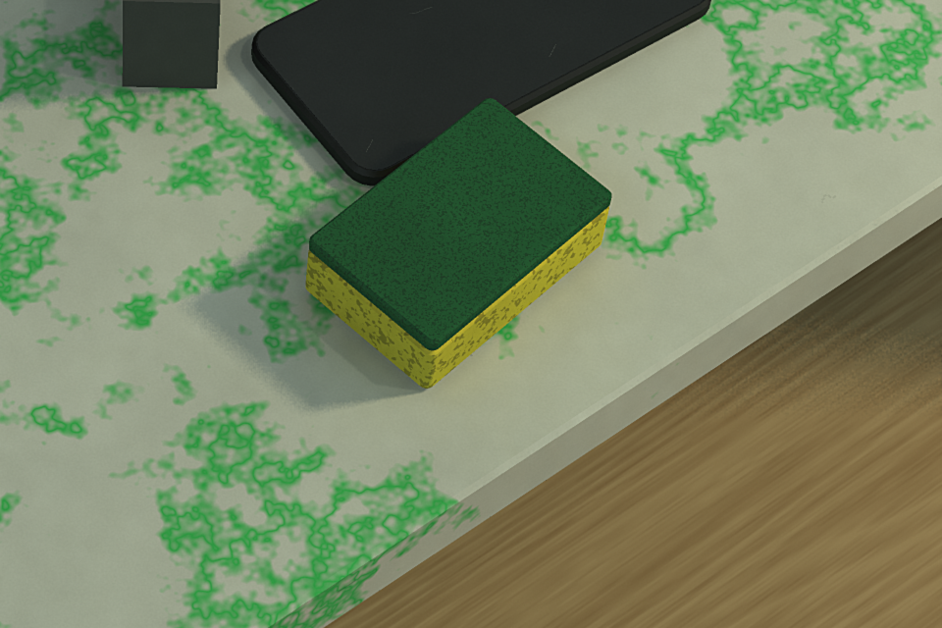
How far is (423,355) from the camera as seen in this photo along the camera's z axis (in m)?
1.001

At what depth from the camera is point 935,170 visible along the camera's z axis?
42.91 inches

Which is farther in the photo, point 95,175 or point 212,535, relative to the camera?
point 95,175

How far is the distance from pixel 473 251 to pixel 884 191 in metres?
0.161

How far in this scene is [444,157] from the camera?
1.035 meters

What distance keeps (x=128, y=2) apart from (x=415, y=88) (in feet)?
0.351

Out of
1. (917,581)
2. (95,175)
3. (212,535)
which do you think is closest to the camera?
(212,535)

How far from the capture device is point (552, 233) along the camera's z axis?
1.022 metres

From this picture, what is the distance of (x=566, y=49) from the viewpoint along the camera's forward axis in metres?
1.095

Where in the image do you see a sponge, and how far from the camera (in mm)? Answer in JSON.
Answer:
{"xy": [456, 241], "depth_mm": 1016}

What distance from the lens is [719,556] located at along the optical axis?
1.766 m

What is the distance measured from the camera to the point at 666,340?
1.038 m

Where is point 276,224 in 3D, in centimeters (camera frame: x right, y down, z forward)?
(-6.6, -3.1, 105.0)

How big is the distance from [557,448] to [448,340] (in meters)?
0.056

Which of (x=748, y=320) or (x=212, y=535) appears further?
(x=748, y=320)

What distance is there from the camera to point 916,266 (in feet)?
6.223

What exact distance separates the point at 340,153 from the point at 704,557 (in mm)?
752

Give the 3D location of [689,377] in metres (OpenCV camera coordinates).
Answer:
(0.075, 0.022, 1.057)
